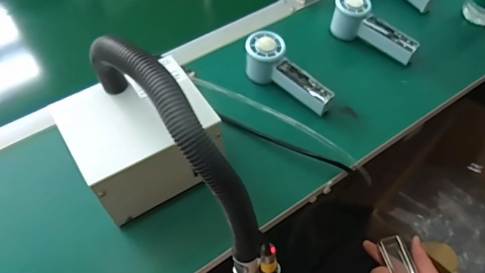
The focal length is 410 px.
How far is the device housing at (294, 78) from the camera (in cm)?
62.1
